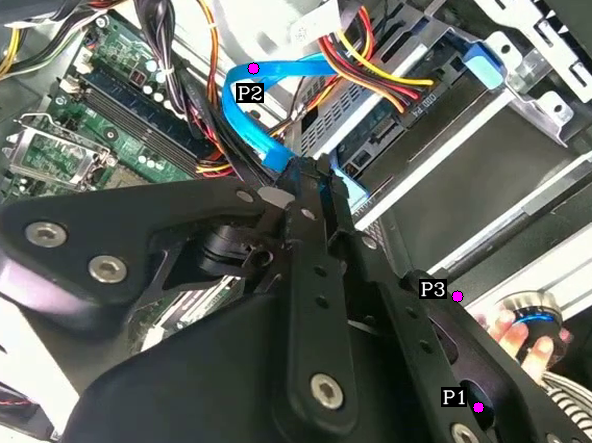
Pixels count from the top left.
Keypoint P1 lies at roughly 4 inches from the camera.
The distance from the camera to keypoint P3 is 8 inches.
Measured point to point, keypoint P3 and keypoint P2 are 6 inches apart.
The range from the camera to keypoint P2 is 8 inches.
